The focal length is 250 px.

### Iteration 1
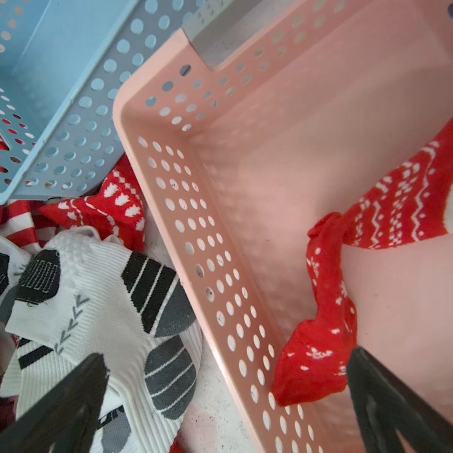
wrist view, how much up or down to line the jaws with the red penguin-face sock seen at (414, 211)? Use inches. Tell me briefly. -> The red penguin-face sock seen at (414, 211) is 0.9 in up.

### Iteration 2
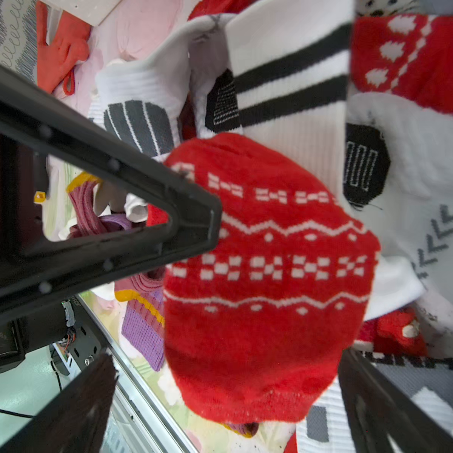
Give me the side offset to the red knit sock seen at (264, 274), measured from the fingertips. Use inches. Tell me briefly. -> About 0.6 in right.
